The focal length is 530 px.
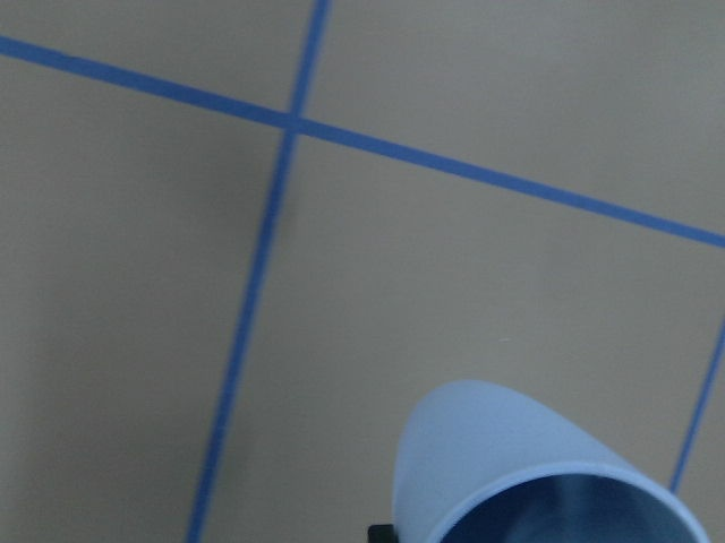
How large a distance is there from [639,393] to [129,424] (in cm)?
39.3

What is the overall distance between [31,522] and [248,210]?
0.244m

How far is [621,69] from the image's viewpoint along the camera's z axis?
38.9 centimetres

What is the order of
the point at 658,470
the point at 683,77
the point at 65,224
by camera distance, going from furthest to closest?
the point at 658,470 → the point at 683,77 → the point at 65,224

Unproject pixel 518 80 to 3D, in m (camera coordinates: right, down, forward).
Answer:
(0.109, -0.137, 0.371)

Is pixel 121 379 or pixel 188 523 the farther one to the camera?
pixel 188 523

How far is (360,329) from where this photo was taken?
370mm

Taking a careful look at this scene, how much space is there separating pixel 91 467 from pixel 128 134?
215 mm

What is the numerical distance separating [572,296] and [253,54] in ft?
0.946

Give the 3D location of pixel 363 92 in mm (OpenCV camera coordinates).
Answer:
(0, -120, 346)

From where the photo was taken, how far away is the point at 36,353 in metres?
0.323

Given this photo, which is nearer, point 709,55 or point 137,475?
point 137,475

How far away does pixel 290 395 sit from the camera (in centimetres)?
36.4

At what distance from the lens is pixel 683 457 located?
0.460 m

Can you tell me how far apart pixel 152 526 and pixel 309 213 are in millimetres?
237

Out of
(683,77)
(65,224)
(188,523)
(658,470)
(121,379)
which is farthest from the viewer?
(658,470)

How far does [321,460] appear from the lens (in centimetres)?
37.7

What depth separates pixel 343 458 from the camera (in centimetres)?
38.1

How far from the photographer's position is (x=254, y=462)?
36.5 cm

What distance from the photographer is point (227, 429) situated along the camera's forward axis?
1.170 feet

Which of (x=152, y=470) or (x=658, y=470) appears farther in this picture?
(x=658, y=470)

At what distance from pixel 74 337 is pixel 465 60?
31.2cm

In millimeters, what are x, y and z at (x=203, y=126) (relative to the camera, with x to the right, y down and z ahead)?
(-99, -92, 325)
